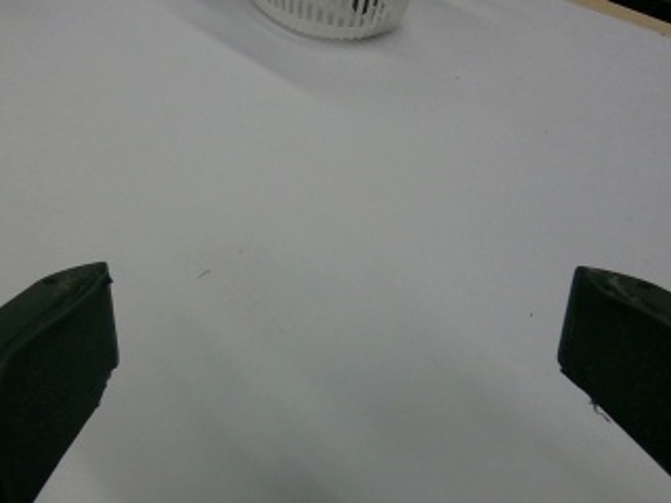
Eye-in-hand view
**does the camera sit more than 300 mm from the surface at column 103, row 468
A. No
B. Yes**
A

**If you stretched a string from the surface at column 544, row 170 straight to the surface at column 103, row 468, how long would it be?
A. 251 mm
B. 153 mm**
A

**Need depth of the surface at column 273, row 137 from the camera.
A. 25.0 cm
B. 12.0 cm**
A

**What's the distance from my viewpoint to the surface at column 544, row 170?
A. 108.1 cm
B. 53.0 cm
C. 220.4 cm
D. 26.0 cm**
D

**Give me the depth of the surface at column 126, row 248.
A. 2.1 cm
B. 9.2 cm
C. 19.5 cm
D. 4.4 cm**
C

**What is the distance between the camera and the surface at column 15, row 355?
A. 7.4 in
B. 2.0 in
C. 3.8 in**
B

